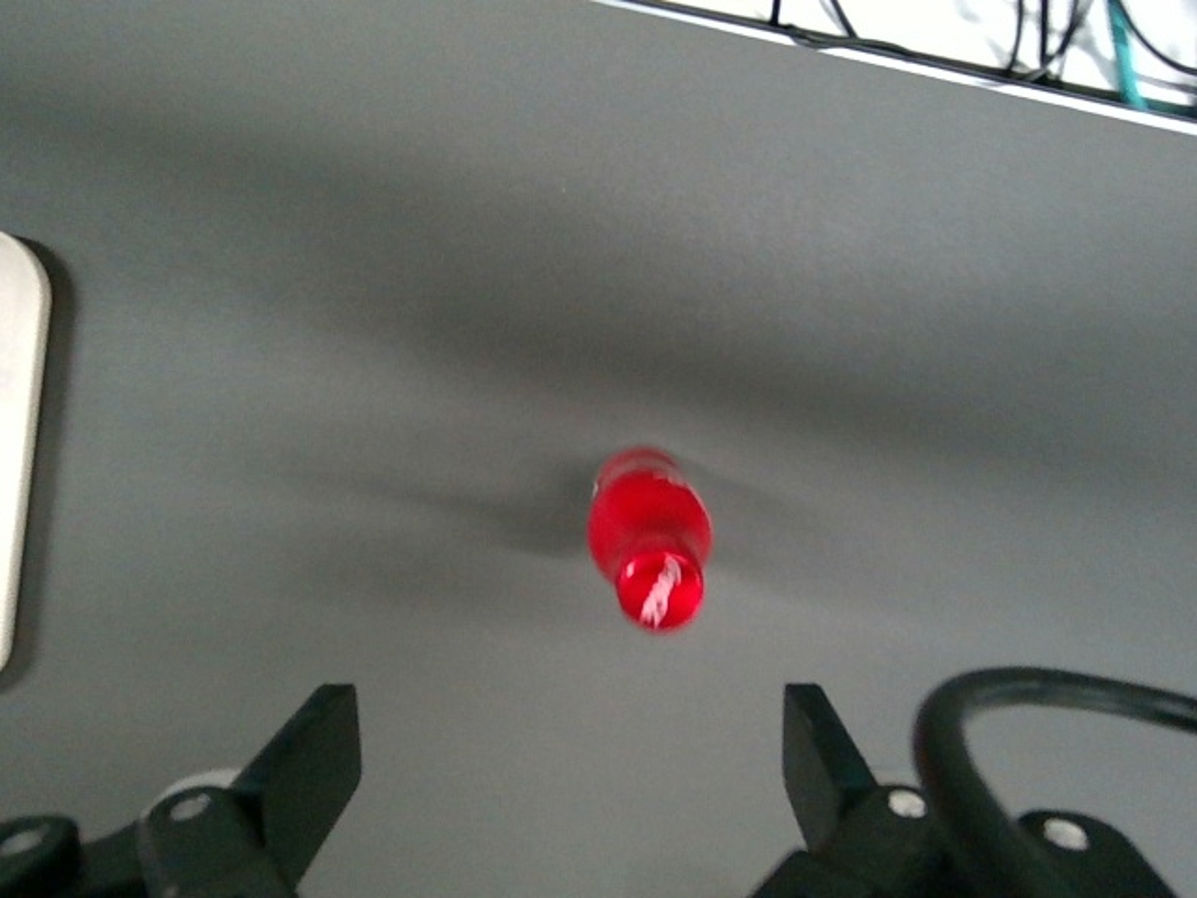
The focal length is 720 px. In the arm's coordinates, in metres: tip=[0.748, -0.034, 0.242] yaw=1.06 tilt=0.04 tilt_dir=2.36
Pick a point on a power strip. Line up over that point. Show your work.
Power strip: pixel (23, 275)
Going straight down, the gripper lands at: (587, 506)
Error right in the picture ~ -0.301 m
Error up in the picture ~ 0.130 m
Picture right, in the arm's axes = (cos(yaw), sin(yaw)) = (cos(1.06), sin(1.06)) = (0.489, 0.872)
Picture up, in the arm's axes = (-sin(yaw), cos(yaw)) = (-0.872, 0.489)
Move = error right * picture right + error up * picture up = -0.301 * (0.489, 0.872) + 0.130 * (-0.872, 0.489) = (-0.261, -0.199) m
Target = tip + move = (0.748, -0.034) + (-0.261, -0.199) = (0.487, -0.233) m
Distance to move = sqrt((-0.261)**2 + (-0.199)**2) = 0.328 m
Lined up to begin with (within 0.02 m)? 0.328 >= 0.02, so no
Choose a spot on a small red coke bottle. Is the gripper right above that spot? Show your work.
Small red coke bottle: pixel (649, 522)
Going straight down, the gripper lands at: (587, 506)
Error right in the picture ~ 0.025 m
Error up in the picture ~ 0.019 m (measured parallel to the ground, though from here the point appears below the landing spot)
Picture right, in the arm's axes = (cos(yaw), sin(yaw)) = (cos(1.06), sin(1.06)) = (0.489, 0.872)
Picture up, in the arm's axes = (-sin(yaw), cos(yaw)) = (-0.872, 0.489)
Move = error right * picture right + error up * picture up = 0.025 * (0.489, 0.872) + 0.019 * (-0.872, 0.489) = (-0.004, 0.031) m
Target = tip + move = (0.748, -0.034) + (-0.004, 0.031) = (0.744, -0.003) m
Distance to move = sqrt((-0.004)**2 + 0.031**2) = 0.031 m
Lined up (within 0.02 m)? 0.031 >= 0.02, so no
